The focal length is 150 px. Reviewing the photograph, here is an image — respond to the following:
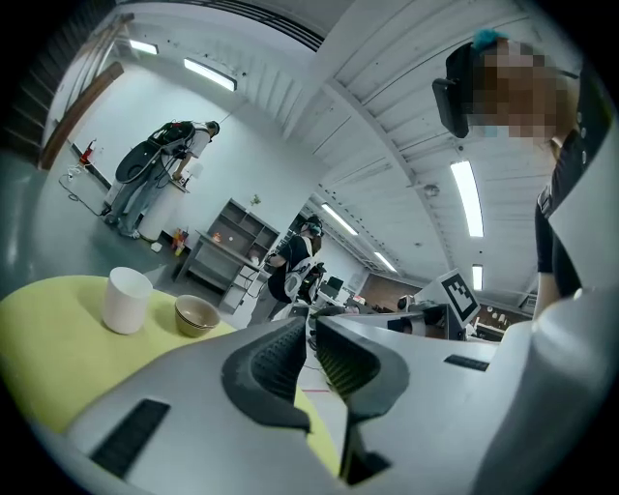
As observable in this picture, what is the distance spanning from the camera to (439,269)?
3.166 m

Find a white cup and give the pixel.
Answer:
(127, 300)

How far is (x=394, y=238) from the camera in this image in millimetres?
3396

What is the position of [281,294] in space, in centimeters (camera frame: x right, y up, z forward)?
(-21.7, -37.1, 112.3)

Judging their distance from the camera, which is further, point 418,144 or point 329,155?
point 329,155

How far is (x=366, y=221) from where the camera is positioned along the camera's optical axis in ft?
11.543

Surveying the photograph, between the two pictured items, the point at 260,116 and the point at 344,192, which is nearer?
the point at 260,116

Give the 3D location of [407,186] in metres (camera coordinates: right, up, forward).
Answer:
(1.321, 0.832, 1.665)

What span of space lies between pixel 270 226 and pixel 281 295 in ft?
4.063

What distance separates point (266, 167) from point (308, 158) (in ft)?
2.510

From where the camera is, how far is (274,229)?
2117 millimetres

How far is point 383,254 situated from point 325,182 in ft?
8.973

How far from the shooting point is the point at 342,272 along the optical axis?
4558 millimetres

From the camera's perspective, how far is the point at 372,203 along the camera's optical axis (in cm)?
275.2

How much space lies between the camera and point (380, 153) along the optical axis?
1679mm

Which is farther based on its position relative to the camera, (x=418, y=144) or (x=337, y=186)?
(x=337, y=186)

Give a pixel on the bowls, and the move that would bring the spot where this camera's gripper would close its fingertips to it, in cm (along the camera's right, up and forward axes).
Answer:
[196,314], offset (-30.8, -12.5, 20.4)

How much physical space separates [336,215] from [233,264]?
7.313 ft

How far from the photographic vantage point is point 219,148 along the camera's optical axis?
1706mm
